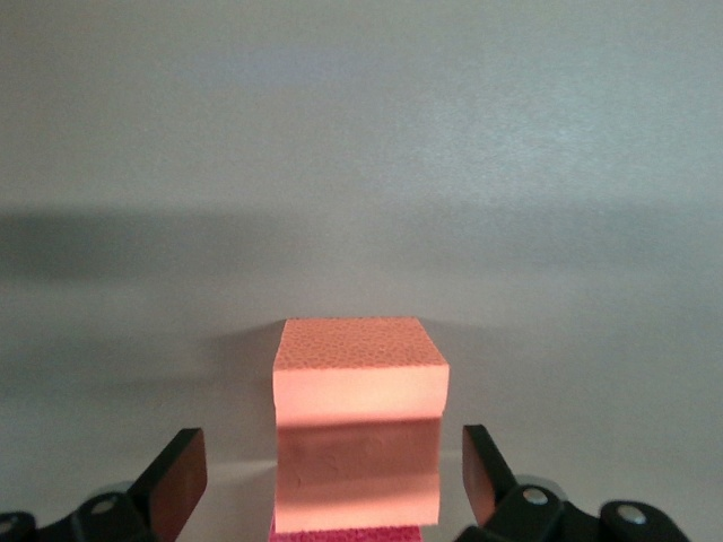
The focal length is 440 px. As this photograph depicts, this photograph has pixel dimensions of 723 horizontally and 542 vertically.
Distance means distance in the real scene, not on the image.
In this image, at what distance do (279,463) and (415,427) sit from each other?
0.150ft

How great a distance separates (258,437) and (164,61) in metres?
0.171

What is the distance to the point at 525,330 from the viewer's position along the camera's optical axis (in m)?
0.208

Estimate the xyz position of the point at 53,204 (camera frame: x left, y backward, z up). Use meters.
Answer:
(0.131, -0.183, 0.029)

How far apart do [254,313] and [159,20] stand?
0.126 m

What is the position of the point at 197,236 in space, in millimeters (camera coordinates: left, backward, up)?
(73, -189, 16)

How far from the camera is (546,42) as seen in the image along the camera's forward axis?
0.185 meters

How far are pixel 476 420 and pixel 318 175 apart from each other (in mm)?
140

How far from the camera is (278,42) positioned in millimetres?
177

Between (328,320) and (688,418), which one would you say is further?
(688,418)

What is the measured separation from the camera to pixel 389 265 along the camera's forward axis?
19.8 centimetres

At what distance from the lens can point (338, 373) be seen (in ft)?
0.454

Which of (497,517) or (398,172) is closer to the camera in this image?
(497,517)

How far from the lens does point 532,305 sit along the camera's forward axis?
0.206m

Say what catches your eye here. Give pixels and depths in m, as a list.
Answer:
- orange-red block [358,396]: 0.141 m

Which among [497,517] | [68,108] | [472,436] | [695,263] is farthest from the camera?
[695,263]

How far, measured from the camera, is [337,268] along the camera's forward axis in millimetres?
196

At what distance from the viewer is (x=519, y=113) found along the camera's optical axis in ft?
0.622
